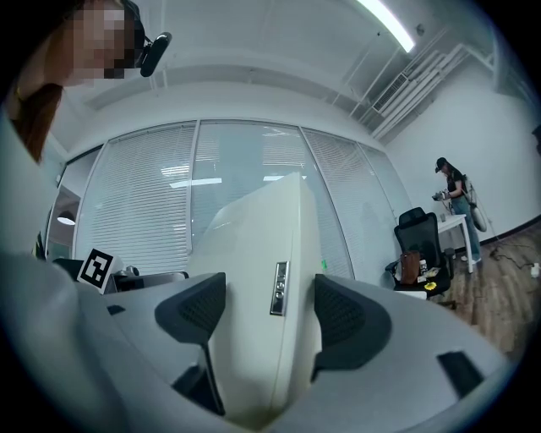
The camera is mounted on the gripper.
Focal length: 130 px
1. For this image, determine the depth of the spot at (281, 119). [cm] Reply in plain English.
Around 123.4 cm.
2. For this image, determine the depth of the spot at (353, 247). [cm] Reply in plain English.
Around 92.4 cm.
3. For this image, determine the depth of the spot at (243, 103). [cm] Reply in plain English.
Around 120.0 cm.
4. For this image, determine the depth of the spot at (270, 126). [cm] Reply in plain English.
Around 118.4 cm.
